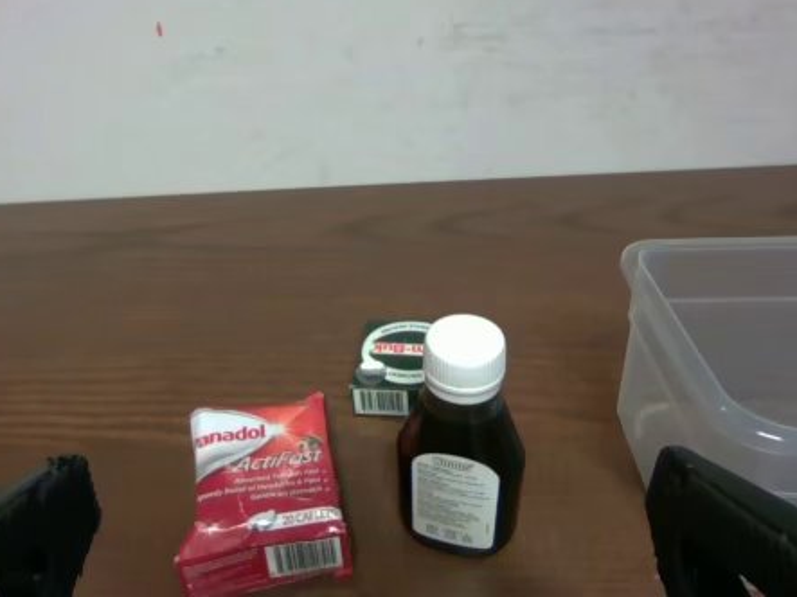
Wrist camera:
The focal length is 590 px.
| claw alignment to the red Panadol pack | 3.6 cm left; 12.9 cm down |
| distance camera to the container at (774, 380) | 32.3 cm |
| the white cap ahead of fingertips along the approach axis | 11.1 cm |
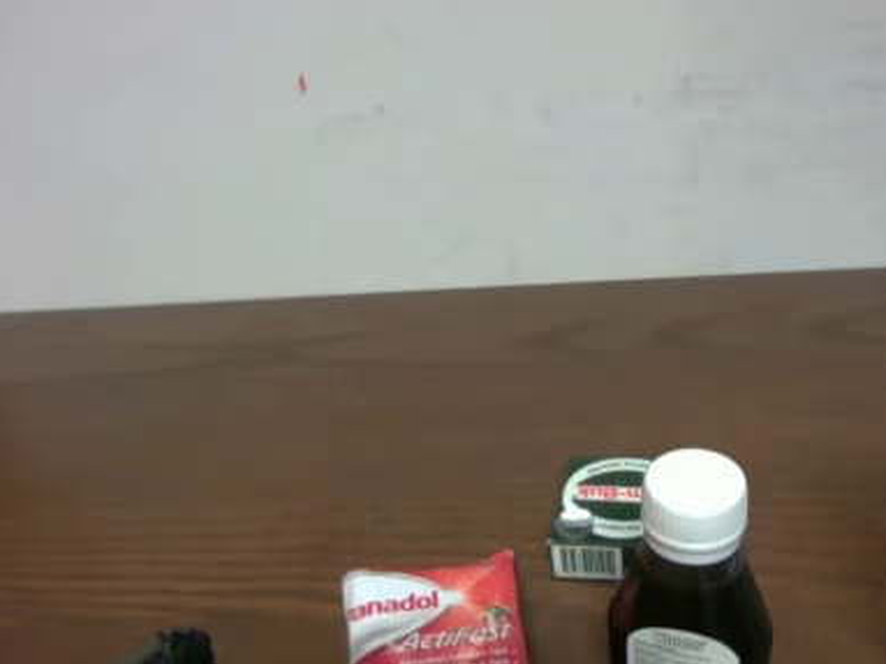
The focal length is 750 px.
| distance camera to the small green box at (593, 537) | 32.5 cm |
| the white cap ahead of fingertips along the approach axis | 11.1 cm |
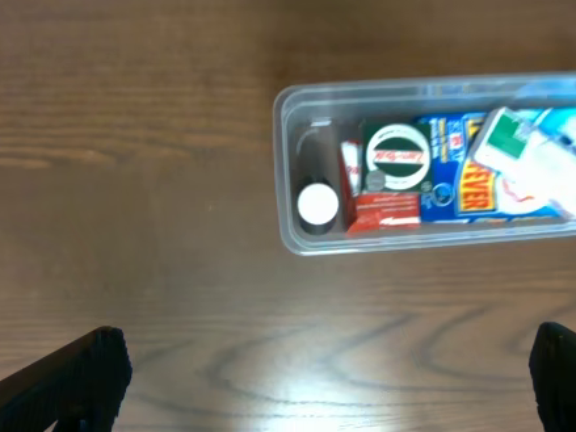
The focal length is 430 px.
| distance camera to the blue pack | 40.6 cm |
